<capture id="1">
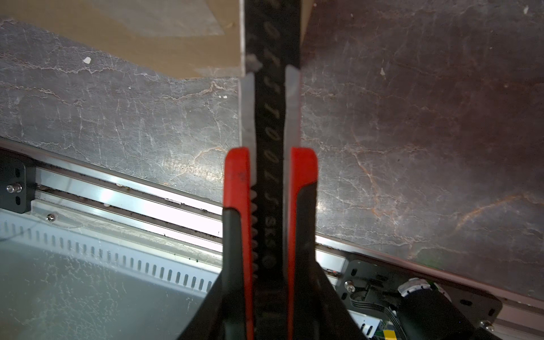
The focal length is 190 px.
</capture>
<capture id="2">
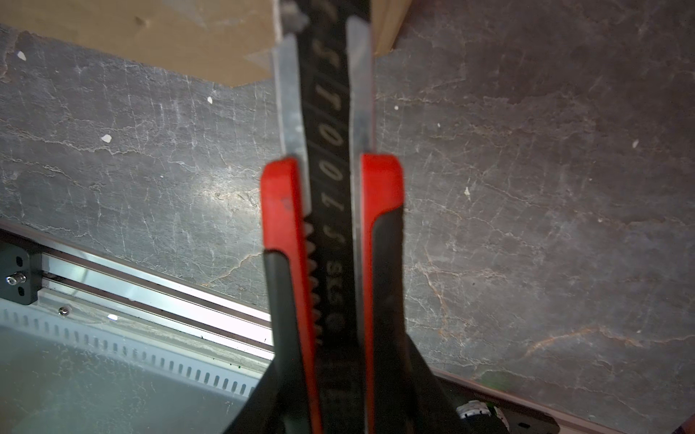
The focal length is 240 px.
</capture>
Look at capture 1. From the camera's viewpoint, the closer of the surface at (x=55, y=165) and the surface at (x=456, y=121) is the surface at (x=456, y=121).
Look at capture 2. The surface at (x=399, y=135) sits 21 cm from the camera.
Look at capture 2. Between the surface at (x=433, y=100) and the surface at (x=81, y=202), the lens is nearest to the surface at (x=433, y=100).
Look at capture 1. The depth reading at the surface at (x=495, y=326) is 25 cm.
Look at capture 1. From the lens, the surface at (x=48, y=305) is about 28 cm away.
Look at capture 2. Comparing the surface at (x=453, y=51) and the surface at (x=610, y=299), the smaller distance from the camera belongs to the surface at (x=453, y=51).
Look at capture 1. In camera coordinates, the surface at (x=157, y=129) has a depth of 23 cm.
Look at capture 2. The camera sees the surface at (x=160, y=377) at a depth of 30 cm.
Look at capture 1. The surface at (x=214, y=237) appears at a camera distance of 25 cm.
